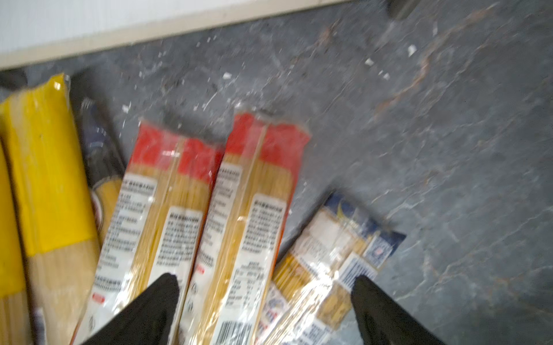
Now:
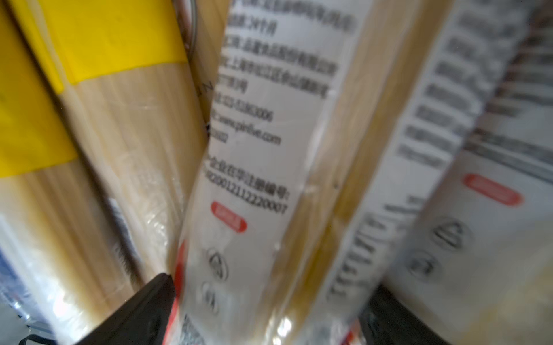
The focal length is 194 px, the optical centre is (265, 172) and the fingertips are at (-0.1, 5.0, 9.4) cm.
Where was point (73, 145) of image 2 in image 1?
[25, 281]
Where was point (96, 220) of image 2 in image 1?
[23, 326]
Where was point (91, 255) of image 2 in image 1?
out of view
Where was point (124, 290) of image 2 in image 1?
out of view
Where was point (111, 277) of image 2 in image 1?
out of view
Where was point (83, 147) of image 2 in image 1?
[32, 281]
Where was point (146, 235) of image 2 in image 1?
[57, 325]
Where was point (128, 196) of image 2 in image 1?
[52, 301]
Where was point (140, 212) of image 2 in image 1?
[57, 309]
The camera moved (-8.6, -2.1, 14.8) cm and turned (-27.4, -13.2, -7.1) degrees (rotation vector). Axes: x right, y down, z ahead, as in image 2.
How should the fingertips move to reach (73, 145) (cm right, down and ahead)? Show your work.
Same point in image 1: (25, 281)
Lens distortion: small
Without the rotation = (25, 281) rotated by (27.4, 13.2, 7.1) degrees = (125, 149)
Disparity in x = 125 - 73 = 52 px
Pixels from centre = 125 - 265 = -140 px
Depth = (focal length * move right - pixels from centre * move ahead) / disparity = (194 * (-8.6) - (-140) * 14.8) / 52 = (-1668.4 - (-2072)) / 52 = 403.6 / 52 = 7.8 cm
Right of the camera = (x - centre x) * depth / focal length = (73 - 265) * 7.8 / 194 = -7.7 cm
Down from the camera = (y - centre y) * depth / focal length = (145 - 172) * 7.8 / 194 = -1.1 cm
From the fingertips = (right, down, depth) - fingertips = (-7.7, -1.1, 7.8) - (-0.1, 5.0, 9.4) = (-7.6, -6.1, -1.6) cm
Is that point where the fingertips would close? no
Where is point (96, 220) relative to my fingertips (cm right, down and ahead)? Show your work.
Same point in image 1: (23, 326)
Lens distortion: small, but non-square pixels can throw off triangulation
Estimated depth ~ 9.3 cm
Right of the camera = (x - centre x) * depth / focal length = (96 - 265) * 9.3 / 194 = -8.1 cm
Down from the camera = (y - centre y) * depth / focal length = (220 - 172) * 9.3 / 194 = 2.3 cm
From the fingertips = (right, down, depth) - fingertips = (-8.1, 2.3, 9.3) - (-0.1, 5.0, 9.4) = (-8.0, -2.7, -0.1) cm
Is that point where the fingertips would close? no
